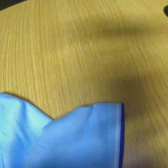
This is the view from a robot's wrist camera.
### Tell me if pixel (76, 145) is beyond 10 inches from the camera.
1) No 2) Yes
1)

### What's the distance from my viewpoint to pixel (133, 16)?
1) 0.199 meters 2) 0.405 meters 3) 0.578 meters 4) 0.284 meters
1)

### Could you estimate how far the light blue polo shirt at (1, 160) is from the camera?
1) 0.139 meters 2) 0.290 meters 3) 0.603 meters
1)

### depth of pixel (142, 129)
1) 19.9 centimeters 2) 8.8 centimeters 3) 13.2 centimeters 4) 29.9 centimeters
3)

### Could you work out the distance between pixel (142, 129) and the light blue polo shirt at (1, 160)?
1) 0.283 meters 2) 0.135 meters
2)

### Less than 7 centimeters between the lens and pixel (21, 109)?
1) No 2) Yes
1)

